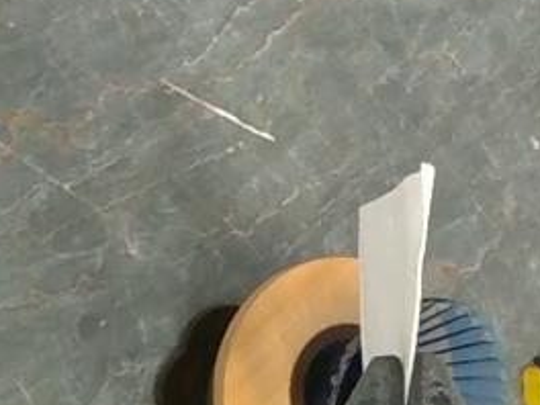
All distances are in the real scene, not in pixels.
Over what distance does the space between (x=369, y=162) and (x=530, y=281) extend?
0.477ft

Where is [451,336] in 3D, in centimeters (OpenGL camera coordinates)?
(7.7, -5.7, -36.6)

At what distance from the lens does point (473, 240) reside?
0.559m

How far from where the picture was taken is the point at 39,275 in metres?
0.438

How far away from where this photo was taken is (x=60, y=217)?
0.447 m

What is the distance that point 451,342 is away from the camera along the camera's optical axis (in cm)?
36.8

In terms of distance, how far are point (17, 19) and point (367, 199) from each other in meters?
0.209

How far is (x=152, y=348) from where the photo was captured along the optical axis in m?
0.457

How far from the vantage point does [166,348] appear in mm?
461

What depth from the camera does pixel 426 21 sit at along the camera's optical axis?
0.565 meters

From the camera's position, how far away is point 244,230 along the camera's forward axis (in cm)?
48.8

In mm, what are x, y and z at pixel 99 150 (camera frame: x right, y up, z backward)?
(-82, 25, -460)

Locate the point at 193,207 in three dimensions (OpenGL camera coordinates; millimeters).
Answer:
(-38, -3, -477)

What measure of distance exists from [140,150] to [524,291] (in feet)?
0.885

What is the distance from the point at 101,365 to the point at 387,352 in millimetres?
314

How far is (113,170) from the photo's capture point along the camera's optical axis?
0.462m

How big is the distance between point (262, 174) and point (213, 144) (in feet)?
0.104
